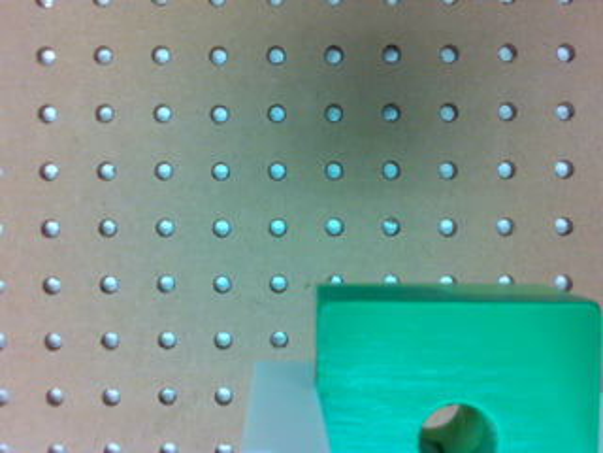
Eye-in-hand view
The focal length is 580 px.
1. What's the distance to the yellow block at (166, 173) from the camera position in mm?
Not visible.
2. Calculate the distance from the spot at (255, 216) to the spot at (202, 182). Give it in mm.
27 millimetres.
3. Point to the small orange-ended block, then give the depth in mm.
Not in view.
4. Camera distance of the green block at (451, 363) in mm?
114 millimetres.
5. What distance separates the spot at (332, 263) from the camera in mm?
249 millimetres.
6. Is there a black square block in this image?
Nope.
